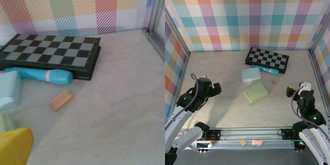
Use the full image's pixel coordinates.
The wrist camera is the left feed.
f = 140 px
How far ahead of the fingertips is the blue box at pixel (2,89), measured along the gripper's pointing direction?
1. 24.3 cm 2. 43.7 cm
1. 24.3 cm
Looking at the gripper, is the blue box at pixel (2,89) off to its left or its right?
1. right 2. left
2. left
